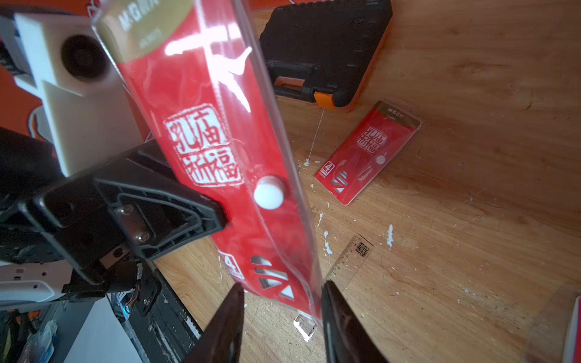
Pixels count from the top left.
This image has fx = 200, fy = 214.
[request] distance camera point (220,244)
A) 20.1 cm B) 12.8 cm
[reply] B)
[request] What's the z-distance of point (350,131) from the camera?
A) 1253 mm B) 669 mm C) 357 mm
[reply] C)
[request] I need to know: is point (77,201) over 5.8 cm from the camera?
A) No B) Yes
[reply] B)
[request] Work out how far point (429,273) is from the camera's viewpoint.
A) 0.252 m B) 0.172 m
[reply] A)
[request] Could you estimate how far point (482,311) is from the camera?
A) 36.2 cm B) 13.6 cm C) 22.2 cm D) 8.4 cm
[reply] C)
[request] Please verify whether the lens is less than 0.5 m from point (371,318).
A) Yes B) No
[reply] A)
